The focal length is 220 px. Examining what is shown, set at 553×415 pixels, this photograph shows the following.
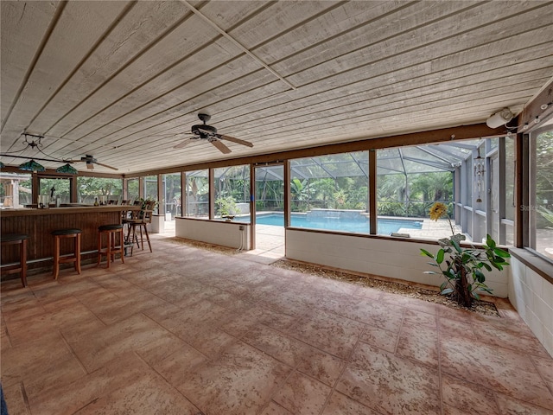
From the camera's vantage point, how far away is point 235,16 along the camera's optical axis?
3.96 ft

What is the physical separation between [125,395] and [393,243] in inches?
144

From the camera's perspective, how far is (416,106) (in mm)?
2443

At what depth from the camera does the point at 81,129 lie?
3.28m

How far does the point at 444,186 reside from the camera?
8211 millimetres

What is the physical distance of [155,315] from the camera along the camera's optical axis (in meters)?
2.41

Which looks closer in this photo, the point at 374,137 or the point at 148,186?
the point at 374,137

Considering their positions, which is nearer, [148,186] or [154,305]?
[154,305]

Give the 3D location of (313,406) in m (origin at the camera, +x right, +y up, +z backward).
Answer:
(0.22, -1.21, -1.35)

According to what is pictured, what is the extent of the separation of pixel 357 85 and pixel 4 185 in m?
11.2

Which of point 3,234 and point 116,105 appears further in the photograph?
point 3,234

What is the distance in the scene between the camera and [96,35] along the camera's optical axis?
1.37 m

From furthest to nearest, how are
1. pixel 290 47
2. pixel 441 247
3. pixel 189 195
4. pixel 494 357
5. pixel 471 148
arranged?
1. pixel 189 195
2. pixel 471 148
3. pixel 441 247
4. pixel 494 357
5. pixel 290 47

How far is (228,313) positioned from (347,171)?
25.7ft

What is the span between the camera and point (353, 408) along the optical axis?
1343 mm

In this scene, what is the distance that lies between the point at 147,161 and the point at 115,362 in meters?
5.81

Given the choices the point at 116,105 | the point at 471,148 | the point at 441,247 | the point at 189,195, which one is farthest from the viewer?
the point at 189,195

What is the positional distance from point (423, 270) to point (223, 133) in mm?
3743

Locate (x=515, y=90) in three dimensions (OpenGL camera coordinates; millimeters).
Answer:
(2212, 1084, -2055)

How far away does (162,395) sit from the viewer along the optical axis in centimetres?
142

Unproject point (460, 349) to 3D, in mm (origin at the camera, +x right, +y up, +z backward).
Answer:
(1563, -1204, -1880)

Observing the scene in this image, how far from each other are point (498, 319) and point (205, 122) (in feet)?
12.9

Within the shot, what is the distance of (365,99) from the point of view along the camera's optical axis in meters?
2.27
